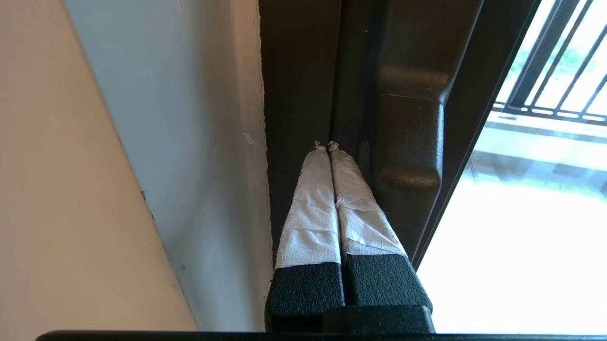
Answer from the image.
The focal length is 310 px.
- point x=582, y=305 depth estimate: 3.9 ft
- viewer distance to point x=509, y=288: 4.1 ft
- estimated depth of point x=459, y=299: 4.0 ft
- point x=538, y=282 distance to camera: 4.2 ft
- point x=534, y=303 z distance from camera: 3.9 ft
